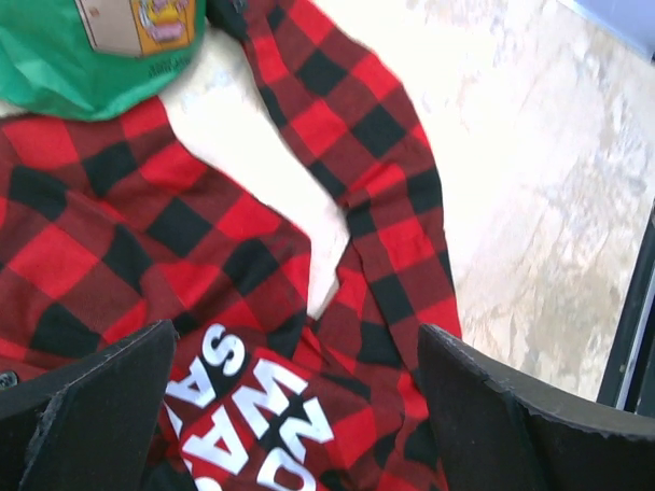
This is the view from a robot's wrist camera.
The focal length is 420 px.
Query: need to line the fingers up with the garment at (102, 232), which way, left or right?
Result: left
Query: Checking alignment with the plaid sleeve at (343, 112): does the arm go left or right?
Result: right
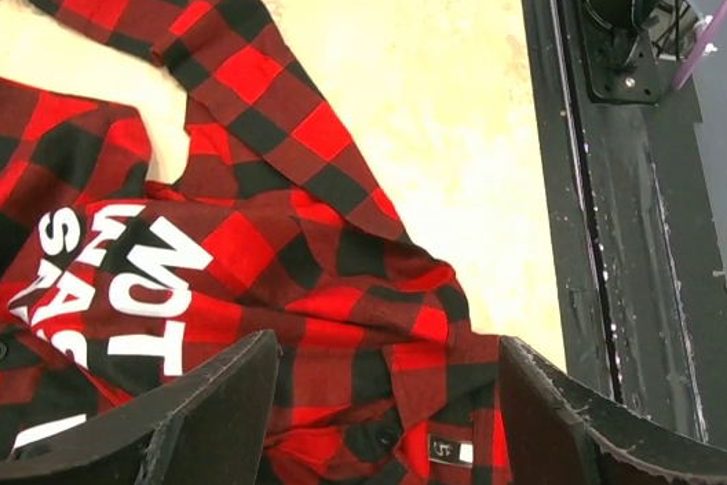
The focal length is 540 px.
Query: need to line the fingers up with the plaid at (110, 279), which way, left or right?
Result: left
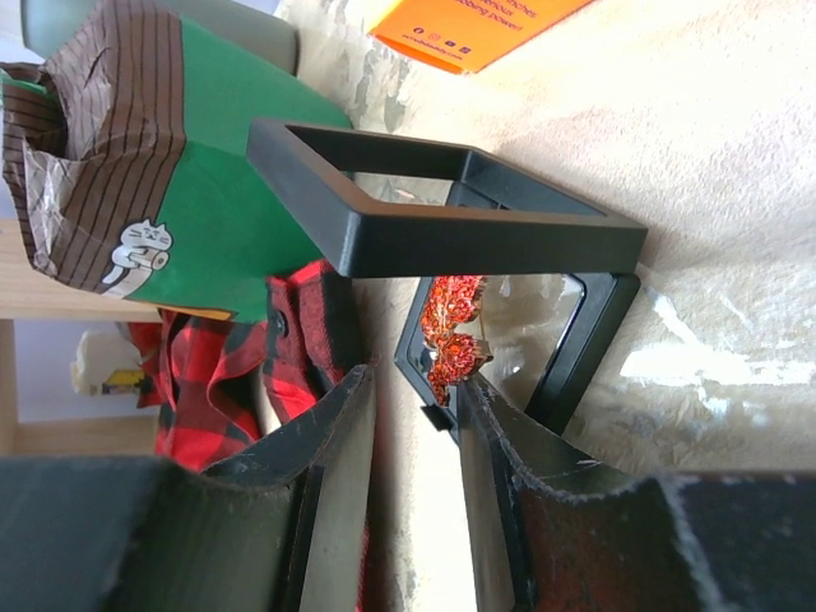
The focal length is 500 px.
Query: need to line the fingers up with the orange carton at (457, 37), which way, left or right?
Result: right
